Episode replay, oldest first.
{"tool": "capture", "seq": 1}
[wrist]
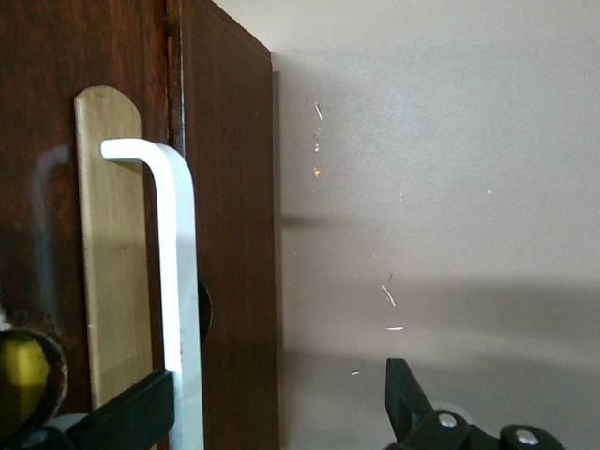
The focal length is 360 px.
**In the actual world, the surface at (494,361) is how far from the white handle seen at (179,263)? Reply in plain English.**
Around 21.5cm, point to point.

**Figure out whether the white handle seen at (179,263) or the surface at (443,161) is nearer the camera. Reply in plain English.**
Pretty sure it's the white handle seen at (179,263).

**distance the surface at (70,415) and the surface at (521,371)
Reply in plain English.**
Close to 24.8cm.

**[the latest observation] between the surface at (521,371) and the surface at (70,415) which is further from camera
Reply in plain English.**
The surface at (521,371) sits farther back.

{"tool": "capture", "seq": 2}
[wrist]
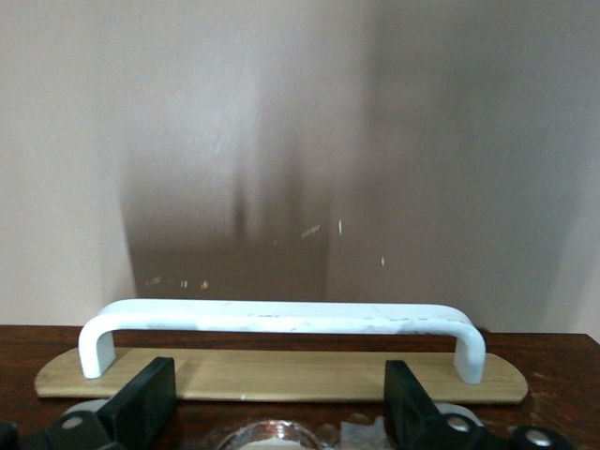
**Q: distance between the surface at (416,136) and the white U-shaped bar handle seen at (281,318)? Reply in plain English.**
I'd say 17.8cm.

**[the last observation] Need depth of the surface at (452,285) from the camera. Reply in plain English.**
I'd estimate 31.0cm.

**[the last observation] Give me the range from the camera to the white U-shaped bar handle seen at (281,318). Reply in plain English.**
15.7cm, roughly.

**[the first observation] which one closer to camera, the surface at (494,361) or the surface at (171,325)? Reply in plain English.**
The surface at (171,325), it seems.

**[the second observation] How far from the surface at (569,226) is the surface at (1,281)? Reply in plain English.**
Just about 47.7cm.

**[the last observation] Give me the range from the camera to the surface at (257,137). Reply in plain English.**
Approximately 26.7cm.

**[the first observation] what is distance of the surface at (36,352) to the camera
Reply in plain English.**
About 11.8cm from the camera.

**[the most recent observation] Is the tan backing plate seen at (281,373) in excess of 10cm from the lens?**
Yes

